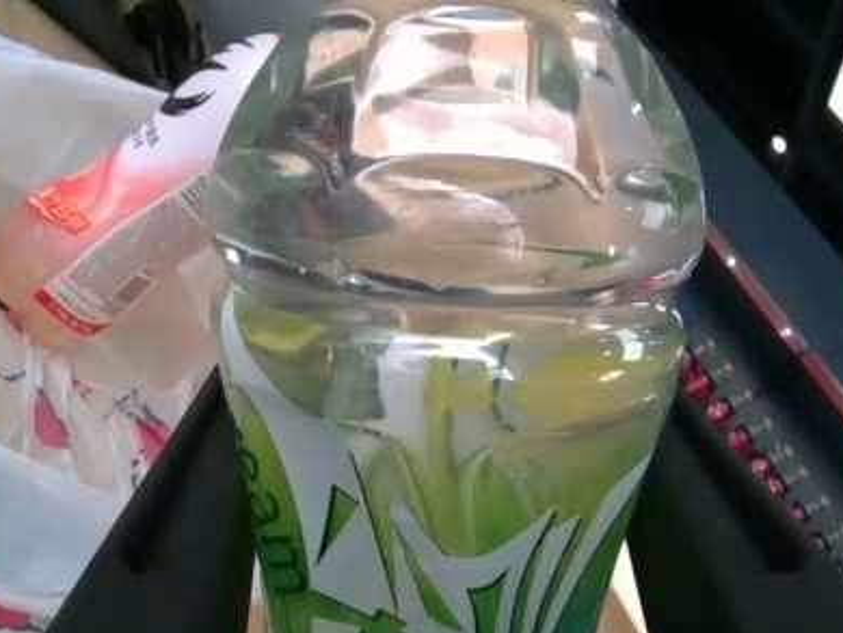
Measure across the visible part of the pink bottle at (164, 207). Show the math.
Actual span ≈ 5.3 cm
Edge pixels: (119, 148), (198, 250)
Span in pixels = sqrt((198 - 119)^2 + (250 - 148)^2) = 129 px
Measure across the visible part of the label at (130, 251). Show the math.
Actual span ≈ 2.8 cm
Edge pixels: (113, 230), (155, 280)
Span in pixels = sqrt((155 - 113)^2 + (280 - 230)^2) = 65 px
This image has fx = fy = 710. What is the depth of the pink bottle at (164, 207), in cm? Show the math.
Distance = focal length * actual span / span in pixels = 710 * 5.3 / 129 = 29.2 cm
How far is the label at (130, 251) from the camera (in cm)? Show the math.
Distance = focal length * actual span / span in pixels = 710 * 2.8 / 65 = 30.6 cm
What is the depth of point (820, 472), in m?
1.769
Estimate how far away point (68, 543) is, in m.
0.230
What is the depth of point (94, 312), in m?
0.323
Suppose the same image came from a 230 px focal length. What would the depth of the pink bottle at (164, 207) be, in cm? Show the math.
Distance = focal length * actual span / span in pixels = 230 * 5.3 / 129 = 9.4 cm
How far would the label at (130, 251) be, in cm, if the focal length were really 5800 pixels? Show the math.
Distance = focal length * actual span / span in pixels = 5800 * 2.8 / 65 = 249.8 cm
